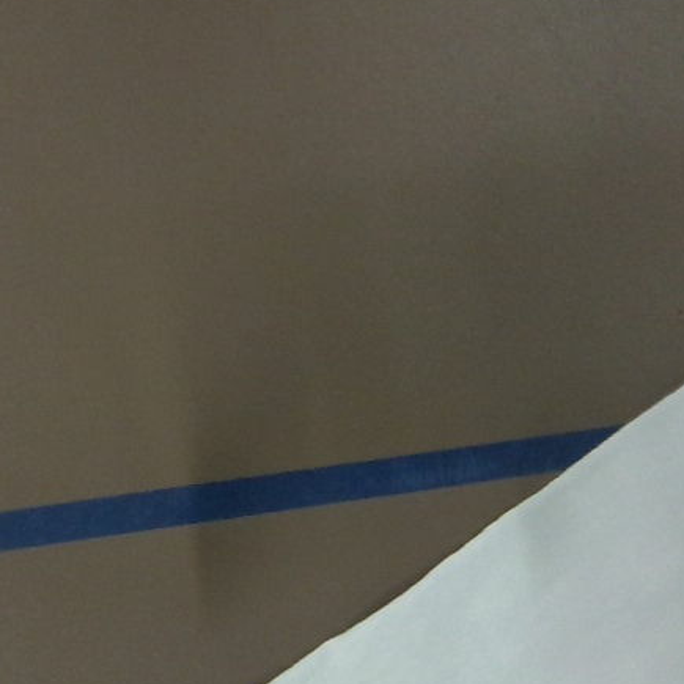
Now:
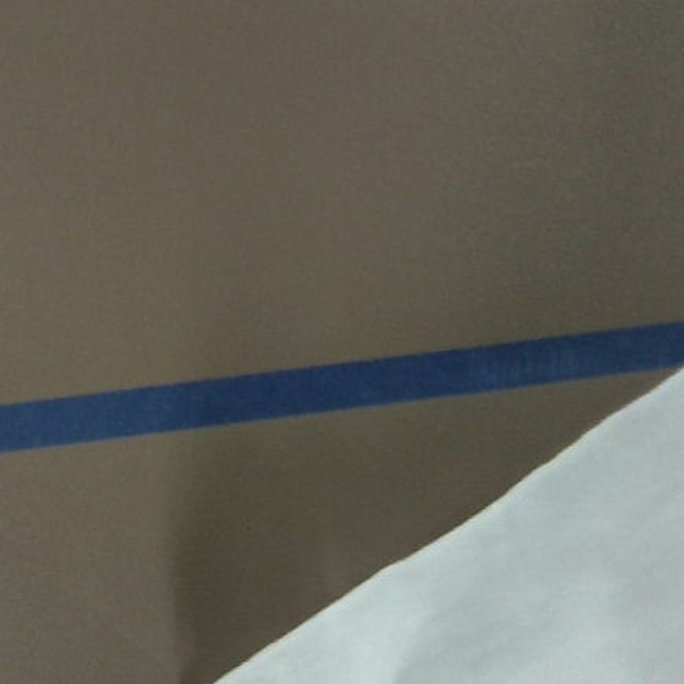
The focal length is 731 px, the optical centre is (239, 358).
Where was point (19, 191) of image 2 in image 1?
[28, 335]
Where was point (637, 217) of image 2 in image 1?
[524, 350]
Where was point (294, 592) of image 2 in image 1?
[253, 662]
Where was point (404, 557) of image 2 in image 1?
[343, 631]
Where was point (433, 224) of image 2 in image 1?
[361, 358]
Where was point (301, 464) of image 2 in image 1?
[257, 556]
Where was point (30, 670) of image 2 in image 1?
out of view
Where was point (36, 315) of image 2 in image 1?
[41, 436]
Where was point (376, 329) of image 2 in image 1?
[317, 443]
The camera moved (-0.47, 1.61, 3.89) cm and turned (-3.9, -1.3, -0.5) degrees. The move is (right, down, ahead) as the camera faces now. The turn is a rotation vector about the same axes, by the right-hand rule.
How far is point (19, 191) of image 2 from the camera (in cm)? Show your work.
In image 1: (28, 335)
Lens distortion: small
With the camera's turn undone = (28, 335) rotated by (3.9, 1.3, 0.5) degrees = (45, 284)
Parallax in y = 284 − 191 = 93 px
Pixels from centre = 284 − 358 = -74 px
Depth = (focal length × move down − pixels from centre × move ahead) ÷ parallax = (731 × 1.61 − (-74) × 3.89) ÷ 93 = (1176.91 − (-287.86)) ÷ 93 = 1464.77 ÷ 93 = 15.8 cm
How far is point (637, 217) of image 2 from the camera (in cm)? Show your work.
In image 1: (524, 350)
Lens distortion: small
With the camera's turn undone = (524, 350) rotated by (3.9, 1.3, 0.5) degrees = (544, 302)
Parallax in x = 544 − 637 = -93 px
Pixels from centre = 544 − 239 = 305 px
Depth = (focal length × move right − pixels from centre × move ahead) ÷ parallax = (731 × (-0.47) − 305 × 3.89) ÷ (-93) = (-343.57 − 1186.45) ÷ (-93) = -1530.02 ÷ (-93) = 16.5 cm
